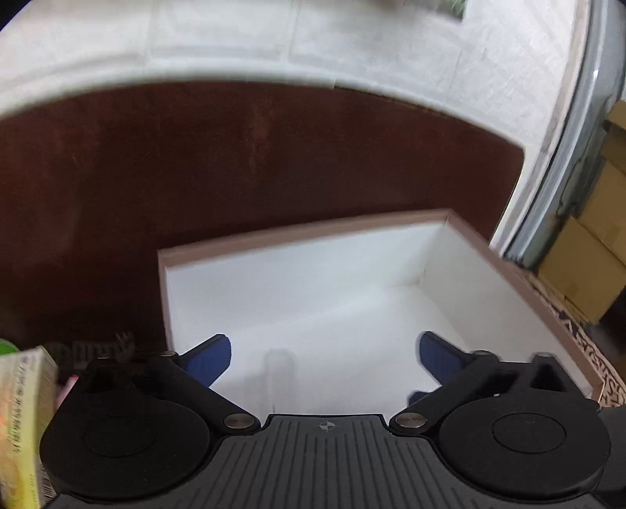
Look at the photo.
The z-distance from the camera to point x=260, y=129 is 175 mm.
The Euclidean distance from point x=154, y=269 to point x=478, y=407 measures 219 mm.
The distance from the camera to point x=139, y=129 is 134 mm.
